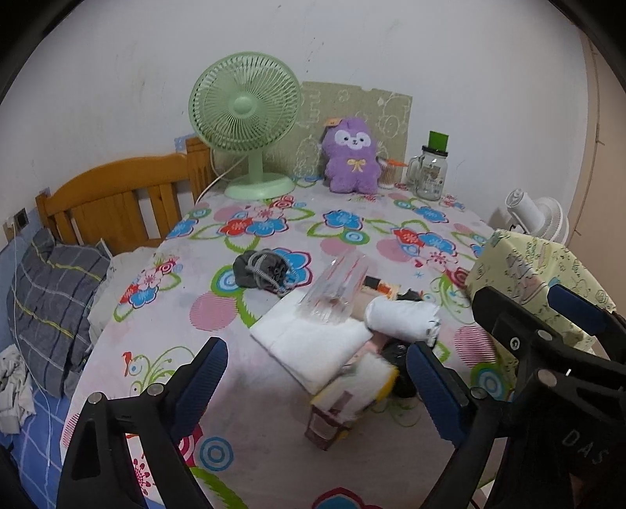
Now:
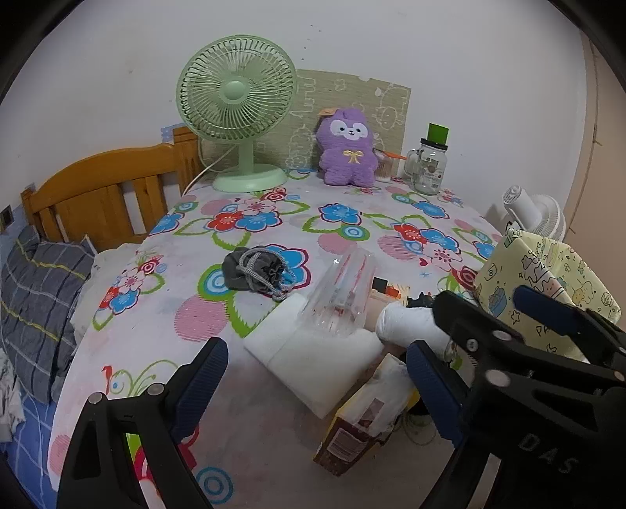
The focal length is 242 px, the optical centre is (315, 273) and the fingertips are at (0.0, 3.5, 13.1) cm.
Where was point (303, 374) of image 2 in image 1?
[299, 357]
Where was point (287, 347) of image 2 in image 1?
[287, 333]
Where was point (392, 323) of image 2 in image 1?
[378, 313]
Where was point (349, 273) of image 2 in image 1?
[341, 271]
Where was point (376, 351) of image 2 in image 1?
[363, 338]
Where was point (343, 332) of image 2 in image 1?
[334, 320]
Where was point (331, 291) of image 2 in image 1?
[324, 285]
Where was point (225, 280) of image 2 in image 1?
[235, 278]
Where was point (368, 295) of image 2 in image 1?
[358, 289]
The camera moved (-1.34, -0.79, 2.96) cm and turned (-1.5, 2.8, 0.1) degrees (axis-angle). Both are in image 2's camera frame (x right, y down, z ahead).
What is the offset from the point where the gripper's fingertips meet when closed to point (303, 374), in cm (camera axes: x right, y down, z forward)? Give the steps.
Match in image 1: (299, 357)
Lens distortion: too large to triangulate
Depth ≈ 14.8 cm
Right of the camera ≈ -0.8 cm
Down from the camera ≈ 6.6 cm
From the fingertips = (right, down, depth) - fingertips = (-0.8, 6.6, 14.8) - (0.0, 3.5, 13.1) = (-0.8, 3.1, 1.7) cm
Between the fingers? no
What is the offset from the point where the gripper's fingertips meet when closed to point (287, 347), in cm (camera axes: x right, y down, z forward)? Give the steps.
Match in image 1: (287, 333)
Lens distortion: too large to triangulate
Depth ≈ 16.2 cm
Right of the camera = (x - centre x) · depth / focal length = (287 - 315) · 16.2 / 242 = -1.9 cm
Down from the camera = (y - centre y) · depth / focal length = (347 - 273) · 16.2 / 242 = 5.0 cm
From the fingertips = (right, down, depth) - fingertips = (-1.9, 5.0, 16.2) - (0.0, 3.5, 13.1) = (-1.9, 1.5, 3.1) cm
Between the fingers? no
